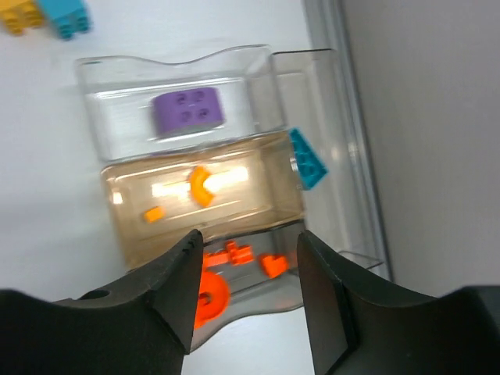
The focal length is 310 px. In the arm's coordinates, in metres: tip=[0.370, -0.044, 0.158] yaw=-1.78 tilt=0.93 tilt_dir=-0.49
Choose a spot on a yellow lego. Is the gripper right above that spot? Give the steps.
Yellow lego: pixel (155, 214)
Spot straight below the gripper: (193, 220)
Error right in the image ≈ -0.037 m
Error up in the image ≈ 0.007 m
Image right, in the arm's axes = (cos(yaw), sin(yaw)) = (cos(-1.78), sin(-1.78)) = (-0.208, -0.978)
Image up, in the arm's axes = (-sin(yaw), cos(yaw)) = (0.978, -0.208)
Move = error right × image right + error up × image up = -0.037 × (-0.208, -0.978) + 0.007 × (0.978, -0.208) = (0.015, 0.035) m
Target = tip + move = (0.370, -0.044) + (0.015, 0.035) = (0.385, -0.009) m
Distance to move = √(0.015² + 0.035²) = 0.038 m
Lined up (within 0.02 m)? 0.038 ≥ 0.02, so no
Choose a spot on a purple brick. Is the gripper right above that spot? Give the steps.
Purple brick: pixel (186, 111)
Spot straight below the gripper: (193, 220)
Error right in the image ≈ -0.013 m
Error up in the image ≈ 0.099 m
Image right, in the arm's axes = (cos(yaw), sin(yaw)) = (cos(-1.78), sin(-1.78)) = (-0.208, -0.978)
Image up, in the arm's axes = (-sin(yaw), cos(yaw)) = (0.978, -0.208)
Move = error right × image right + error up × image up = -0.013 × (-0.208, -0.978) + 0.099 × (0.978, -0.208) = (0.100, -0.008) m
Target = tip + move = (0.370, -0.044) + (0.100, -0.008) = (0.470, -0.052) m
Distance to move = √(0.100² + (-0.008)²) = 0.100 m
Lined up (within 0.02 m)? 0.100 ≥ 0.02, so no
